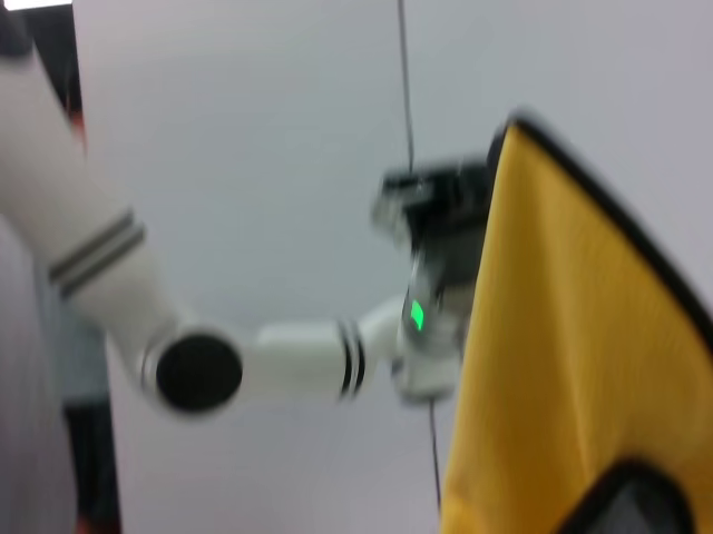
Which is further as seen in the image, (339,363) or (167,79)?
(167,79)

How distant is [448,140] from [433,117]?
3.3 centimetres

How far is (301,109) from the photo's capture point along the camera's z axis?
0.808 m

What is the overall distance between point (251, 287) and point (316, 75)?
0.267 metres

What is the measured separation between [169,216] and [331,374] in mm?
391

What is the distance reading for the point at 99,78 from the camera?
81.7 cm

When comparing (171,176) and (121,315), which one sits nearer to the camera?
(121,315)

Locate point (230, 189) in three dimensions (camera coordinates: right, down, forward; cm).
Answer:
(-16.2, -9.6, 81.5)

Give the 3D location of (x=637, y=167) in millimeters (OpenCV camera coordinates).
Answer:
(316, -117, 785)

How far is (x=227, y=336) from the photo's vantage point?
50.0cm

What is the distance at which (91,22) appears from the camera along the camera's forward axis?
2.682 feet

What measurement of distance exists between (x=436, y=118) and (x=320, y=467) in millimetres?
442

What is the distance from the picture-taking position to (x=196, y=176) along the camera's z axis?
2.677 feet

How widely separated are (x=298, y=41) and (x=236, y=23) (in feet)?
0.251

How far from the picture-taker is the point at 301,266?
81.6 cm

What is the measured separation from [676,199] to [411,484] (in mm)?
457

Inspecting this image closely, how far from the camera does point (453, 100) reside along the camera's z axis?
2.607ft

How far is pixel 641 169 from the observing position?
2.576 ft

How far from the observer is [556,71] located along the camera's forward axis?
78.7 cm

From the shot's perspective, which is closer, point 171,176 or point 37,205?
point 37,205

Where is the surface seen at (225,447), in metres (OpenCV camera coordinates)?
(-0.168, 0.218, 0.824)
